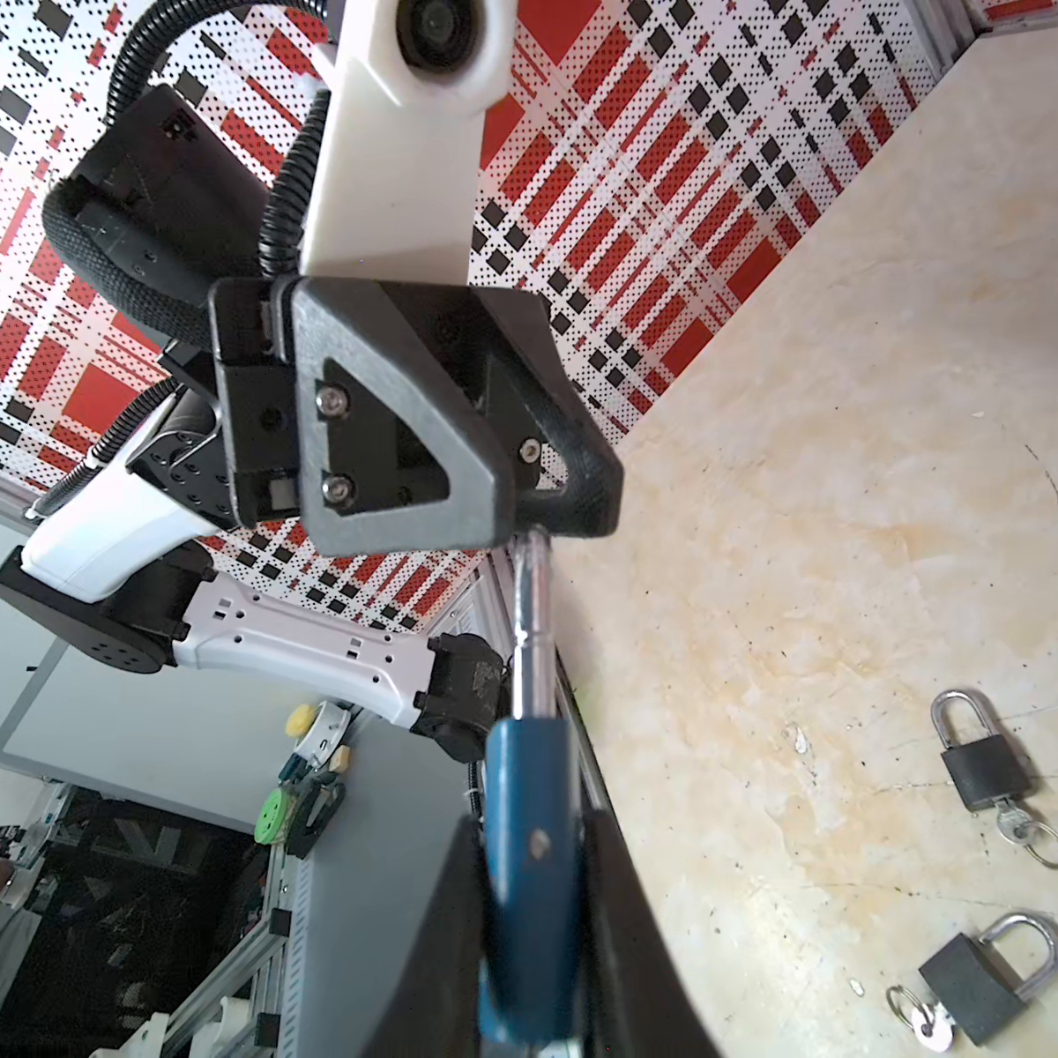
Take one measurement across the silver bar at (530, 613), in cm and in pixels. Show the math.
Physical size ≈ 3.1 cm
Opposite edges: (527, 532), (534, 718)
Size in the image = √((534 - 527)² + (718 - 532)²) = 186 px
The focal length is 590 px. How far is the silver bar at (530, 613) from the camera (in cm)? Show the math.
Depth = focal length × physical size / size in the image = 590 × 3.1 / 186 = 9.8 cm
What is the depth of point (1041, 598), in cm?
33.8
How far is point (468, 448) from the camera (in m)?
0.113
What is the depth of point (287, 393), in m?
0.157
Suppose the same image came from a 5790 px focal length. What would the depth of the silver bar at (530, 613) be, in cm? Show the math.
Depth = focal length × physical size / size in the image = 5790 × 3.1 / 186 = 96.5 cm
